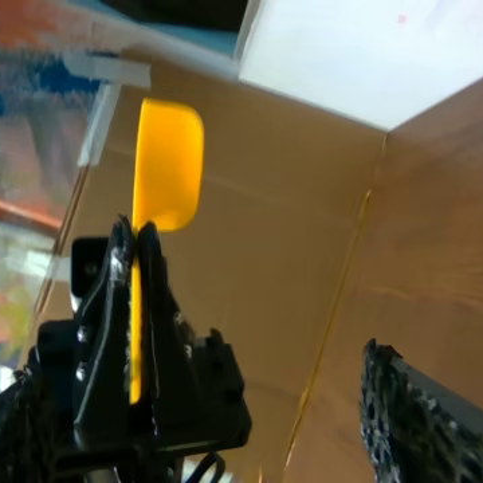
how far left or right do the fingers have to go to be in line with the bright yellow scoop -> Left by 0.010 metres.
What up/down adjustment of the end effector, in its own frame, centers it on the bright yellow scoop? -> Up by 0.026 metres.
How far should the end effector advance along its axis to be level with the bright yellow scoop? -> About 0.115 metres.
